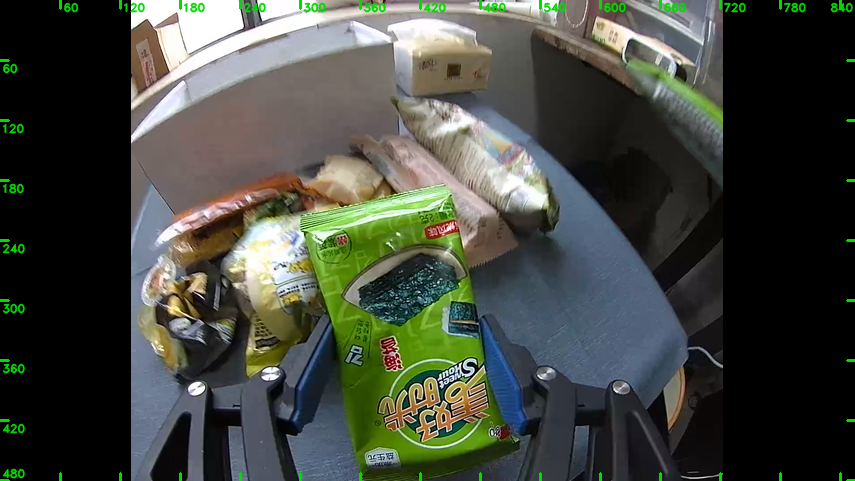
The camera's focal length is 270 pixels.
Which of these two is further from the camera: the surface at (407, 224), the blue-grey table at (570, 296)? The blue-grey table at (570, 296) sits farther back.
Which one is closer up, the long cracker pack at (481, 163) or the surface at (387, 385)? Should be the surface at (387, 385).
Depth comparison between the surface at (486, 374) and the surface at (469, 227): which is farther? The surface at (469, 227) is deeper.
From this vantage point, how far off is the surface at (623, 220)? I'd say 94.9cm.
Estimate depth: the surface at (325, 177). The camera is 19.3cm from the surface at (325, 177).
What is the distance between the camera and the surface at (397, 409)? The camera is 9.4cm from the surface at (397, 409).
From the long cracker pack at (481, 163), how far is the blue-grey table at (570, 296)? Roughly 12.5cm in a straight line.
